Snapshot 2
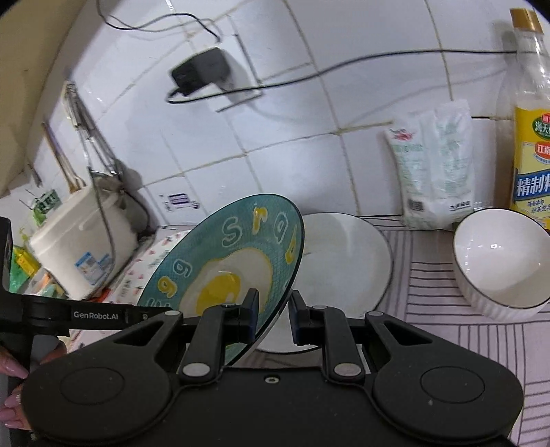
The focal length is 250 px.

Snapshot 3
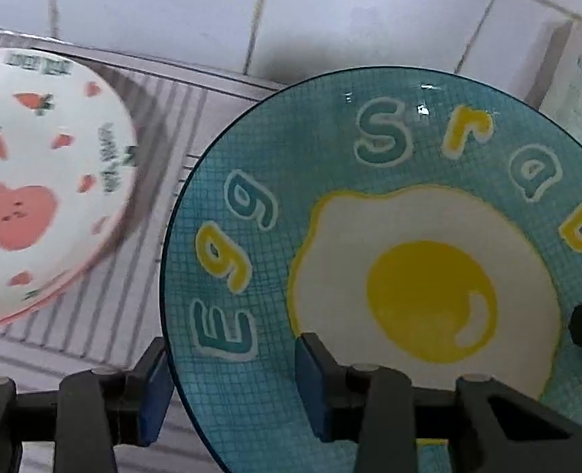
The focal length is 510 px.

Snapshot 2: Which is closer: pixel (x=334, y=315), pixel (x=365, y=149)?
Pixel (x=334, y=315)
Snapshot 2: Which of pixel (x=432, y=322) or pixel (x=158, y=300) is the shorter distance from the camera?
Pixel (x=432, y=322)
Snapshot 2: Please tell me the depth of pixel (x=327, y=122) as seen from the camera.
29.2 cm
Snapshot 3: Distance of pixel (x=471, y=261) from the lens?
19.1 cm
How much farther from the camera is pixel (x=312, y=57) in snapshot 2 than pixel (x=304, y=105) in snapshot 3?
5.1 cm
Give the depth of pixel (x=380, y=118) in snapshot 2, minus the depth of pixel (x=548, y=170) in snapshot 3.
6.3 cm
